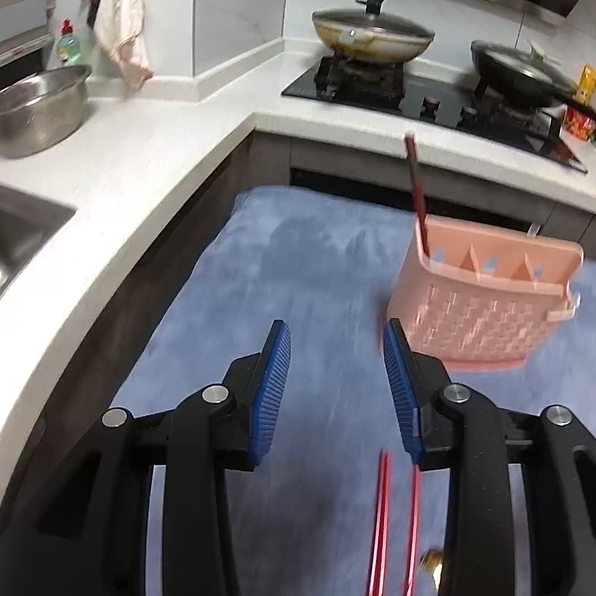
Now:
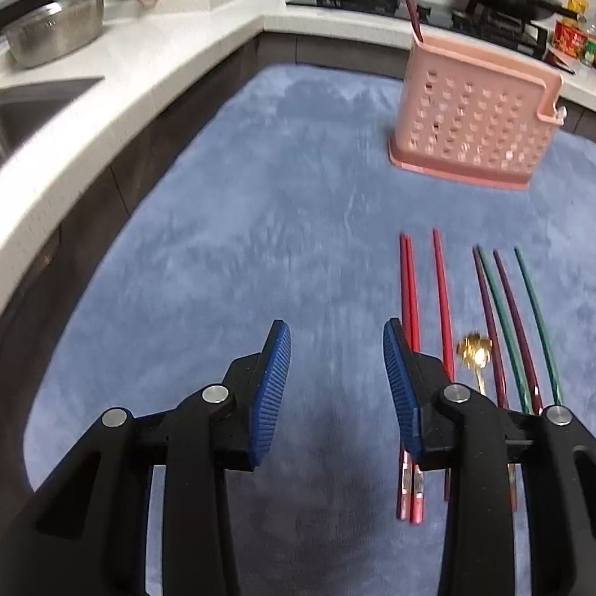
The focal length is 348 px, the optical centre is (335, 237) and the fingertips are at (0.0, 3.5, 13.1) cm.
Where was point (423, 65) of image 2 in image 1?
[423, 280]
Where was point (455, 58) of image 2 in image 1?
[460, 280]
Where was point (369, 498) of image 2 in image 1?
out of view
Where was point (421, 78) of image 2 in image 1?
[421, 289]
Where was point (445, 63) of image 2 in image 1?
[449, 282]
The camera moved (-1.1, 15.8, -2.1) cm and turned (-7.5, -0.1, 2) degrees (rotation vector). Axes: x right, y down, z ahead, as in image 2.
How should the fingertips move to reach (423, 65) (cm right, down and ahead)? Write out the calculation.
In image 1: (423, 280)
Lens distortion: too large to triangulate
Depth ≈ 29.2 cm
Right of the camera ≈ 8.3 cm
Down from the camera ≈ -16.3 cm
From the fingertips = (right, down, depth) - fingertips = (8.3, -16.3, 29.2) - (0.0, 3.5, 13.1) = (8.3, -19.8, 16.1) cm
Between the fingers? no
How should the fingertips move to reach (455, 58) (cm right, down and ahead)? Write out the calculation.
In image 1: (460, 280)
Lens distortion: too large to triangulate
Depth ≈ 27.3 cm
Right of the camera ≈ 10.9 cm
Down from the camera ≈ -16.3 cm
From the fingertips = (right, down, depth) - fingertips = (10.9, -16.3, 27.3) - (0.0, 3.5, 13.1) = (10.9, -19.8, 14.2) cm
Between the fingers? no
